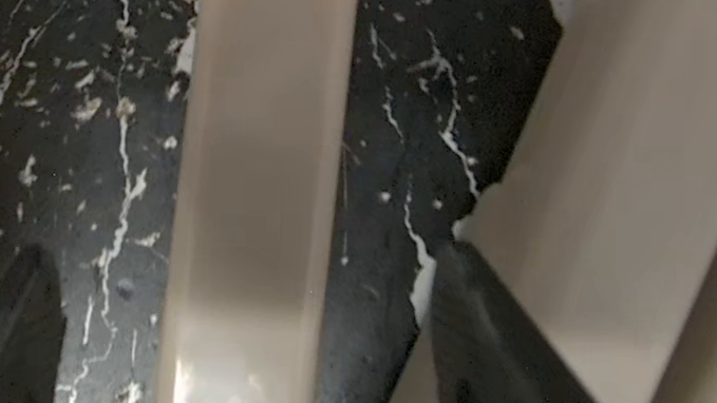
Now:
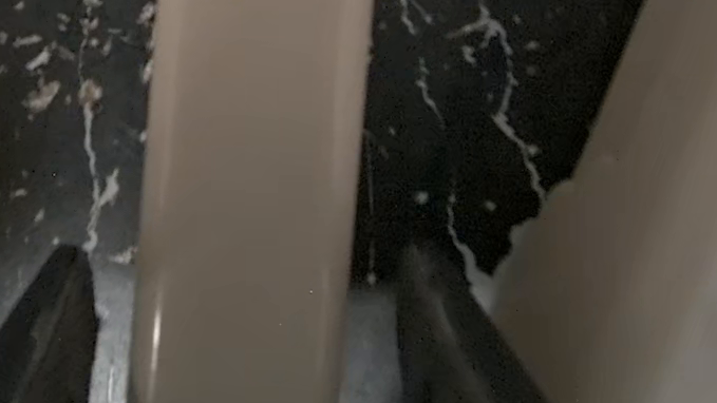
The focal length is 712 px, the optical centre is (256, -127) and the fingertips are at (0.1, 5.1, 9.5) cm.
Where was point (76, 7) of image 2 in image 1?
[117, 39]
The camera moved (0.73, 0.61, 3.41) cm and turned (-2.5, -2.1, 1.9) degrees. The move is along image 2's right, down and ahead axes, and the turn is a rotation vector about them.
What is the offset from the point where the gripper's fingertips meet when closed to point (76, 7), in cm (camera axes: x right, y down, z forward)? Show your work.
Same point in image 1: (117, 39)
Lens distortion: small
Corrected for the turn = (117, 39) rotated by (2.5, 2.1, -1.9) degrees = (150, 10)
Shift in x = 150 - 76 = 74 px
Pixels from centre = 150 - 256 = -106 px
Depth = (focal length · move right - pixels from centre · move ahead) / shift = (712 · 0.73 - (-106) · 3.41) / 74 = (519.76 - (-361.46)) / 74 = 881.22 / 74 = 11.9 cm
Right of the camera = (x - centre x) · depth / focal length = (76 - 256) · 11.9 / 712 = -3.0 cm
Down from the camera = (y - centre y) · depth / focal length = (7 - (-127)) · 11.9 / 712 = 2.2 cm
From the fingertips = (right, down, depth) - fingertips = (-3.0, 2.2, 11.9) - (0.1, 5.1, 9.5) = (-3.1, -2.9, 2.4) cm
If I closed now, would that point be between the fingertips? no
